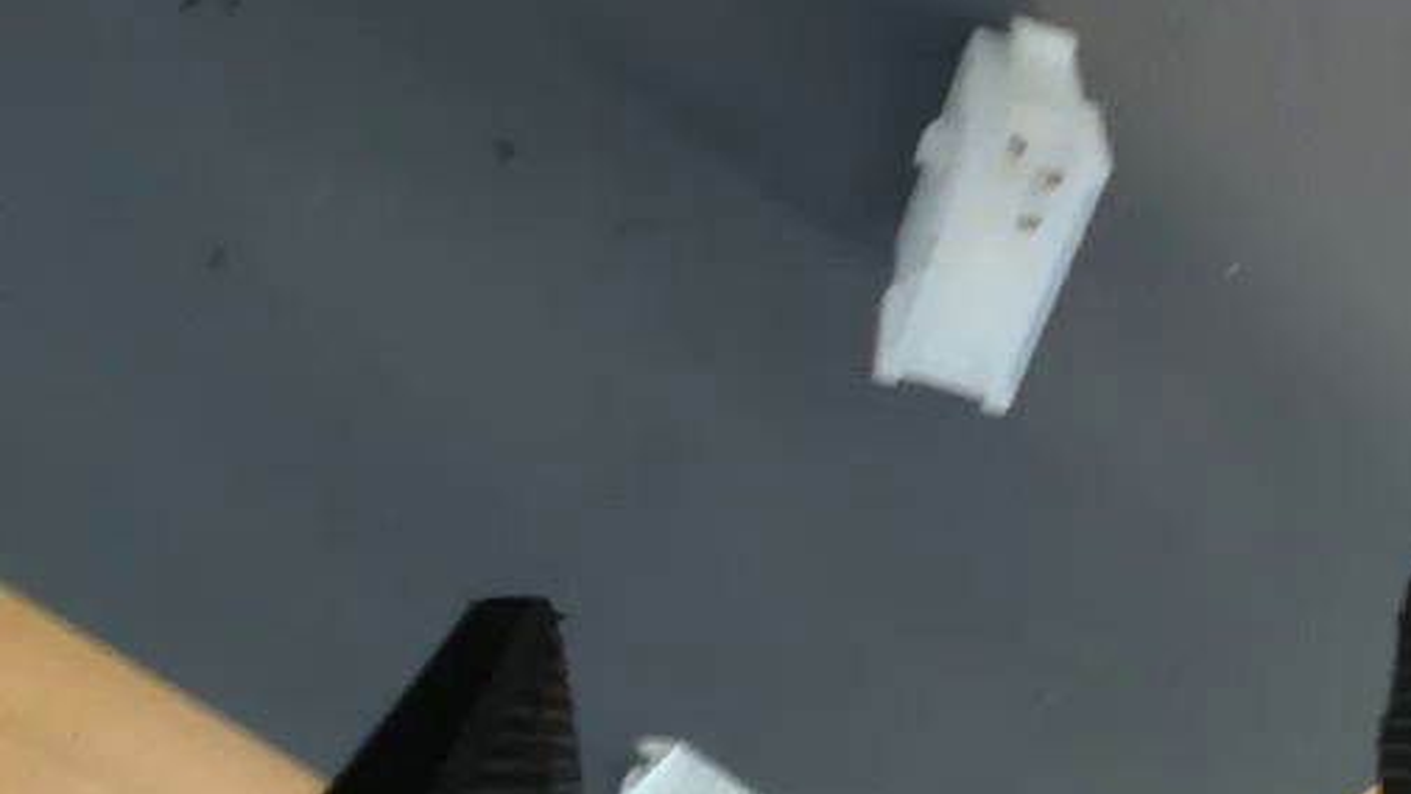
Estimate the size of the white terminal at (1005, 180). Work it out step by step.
Physical span ≈ 3.4 cm
Edge pixels: (921, 381), (1068, 30)
Apparent span = √((1068 - 921)² + (381 - 30)²) = 381 px
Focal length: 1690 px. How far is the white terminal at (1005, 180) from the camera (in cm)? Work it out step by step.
Distance = focal length × physical span / apparent span = 1690 × 3.4 / 381 = 15.1 cm
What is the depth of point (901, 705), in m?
0.142
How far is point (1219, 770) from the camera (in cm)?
19.5
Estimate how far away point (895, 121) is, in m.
0.158
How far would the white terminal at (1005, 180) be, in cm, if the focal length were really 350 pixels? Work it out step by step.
Distance = focal length × physical span / apparent span = 350 × 3.4 / 381 = 3.1 cm
